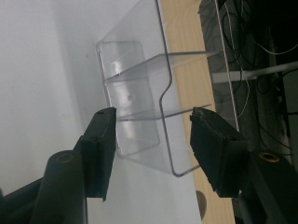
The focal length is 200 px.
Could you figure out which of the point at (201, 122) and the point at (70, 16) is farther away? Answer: I think the point at (70, 16).
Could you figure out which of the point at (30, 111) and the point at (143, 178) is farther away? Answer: I think the point at (143, 178).
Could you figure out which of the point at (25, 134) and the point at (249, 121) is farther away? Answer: I think the point at (249, 121).
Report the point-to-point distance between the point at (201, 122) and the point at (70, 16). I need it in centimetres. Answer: It's about 17.2 centimeters.
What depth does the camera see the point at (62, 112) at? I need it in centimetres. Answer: Approximately 18.4 centimeters.
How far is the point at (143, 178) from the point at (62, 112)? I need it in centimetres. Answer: Close to 11.4 centimeters.
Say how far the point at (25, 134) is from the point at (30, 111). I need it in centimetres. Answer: I get 1.9 centimeters.
